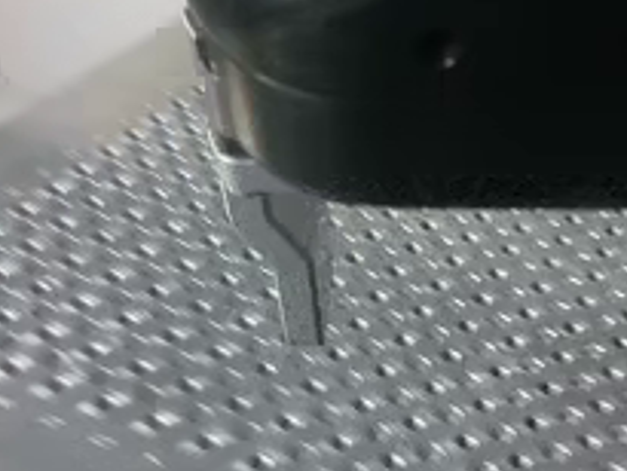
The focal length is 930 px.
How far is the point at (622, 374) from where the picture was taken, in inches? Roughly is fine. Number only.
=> 14
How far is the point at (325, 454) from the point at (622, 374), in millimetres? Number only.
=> 123
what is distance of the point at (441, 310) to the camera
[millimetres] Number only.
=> 379
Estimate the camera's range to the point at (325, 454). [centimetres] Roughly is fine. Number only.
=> 32
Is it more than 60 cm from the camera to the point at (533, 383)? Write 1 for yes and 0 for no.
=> 0
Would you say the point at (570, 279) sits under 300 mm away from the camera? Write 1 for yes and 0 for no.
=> 0
